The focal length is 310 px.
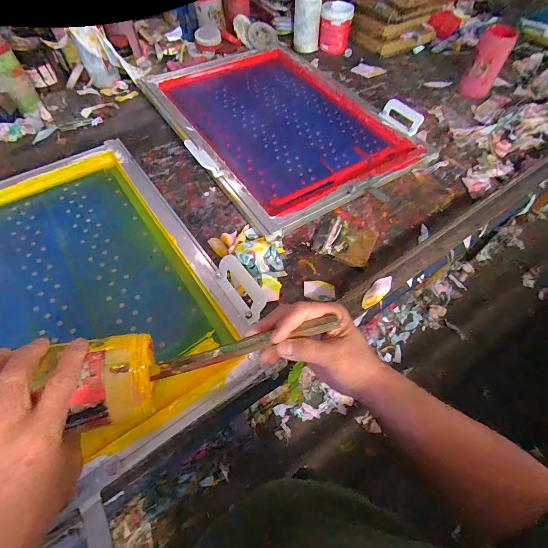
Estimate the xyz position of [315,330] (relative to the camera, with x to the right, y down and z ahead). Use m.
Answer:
(0.045, 0.060, 0.329)

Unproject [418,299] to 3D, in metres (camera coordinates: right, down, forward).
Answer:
(0.806, 0.140, 1.725)

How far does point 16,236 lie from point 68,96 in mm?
603

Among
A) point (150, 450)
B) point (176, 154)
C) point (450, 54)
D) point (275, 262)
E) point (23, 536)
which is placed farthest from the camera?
point (450, 54)

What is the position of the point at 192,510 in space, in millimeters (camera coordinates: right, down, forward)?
(-315, 916, 1199)

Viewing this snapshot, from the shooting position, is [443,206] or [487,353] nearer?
[443,206]

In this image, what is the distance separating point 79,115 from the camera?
35.66 inches

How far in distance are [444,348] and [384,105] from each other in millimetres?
1261

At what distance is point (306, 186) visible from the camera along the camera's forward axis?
30.80 inches

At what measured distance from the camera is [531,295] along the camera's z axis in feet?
5.831

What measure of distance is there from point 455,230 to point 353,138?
0.389m

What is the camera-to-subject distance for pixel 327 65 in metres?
1.209

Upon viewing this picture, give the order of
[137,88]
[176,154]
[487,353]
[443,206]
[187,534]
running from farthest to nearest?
[487,353] > [187,534] > [137,88] > [176,154] > [443,206]

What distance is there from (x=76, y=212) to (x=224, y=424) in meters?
1.031

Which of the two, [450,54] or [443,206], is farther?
[450,54]

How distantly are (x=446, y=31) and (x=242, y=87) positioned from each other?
105.9cm

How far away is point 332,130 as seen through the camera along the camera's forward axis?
0.907m

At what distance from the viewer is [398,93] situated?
1.094 metres

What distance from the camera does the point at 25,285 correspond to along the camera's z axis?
1.919 feet

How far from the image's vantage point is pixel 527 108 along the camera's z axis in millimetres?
936

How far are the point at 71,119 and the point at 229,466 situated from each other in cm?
136.6

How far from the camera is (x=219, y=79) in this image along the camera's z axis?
41.20 inches

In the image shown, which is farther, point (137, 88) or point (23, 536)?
point (137, 88)
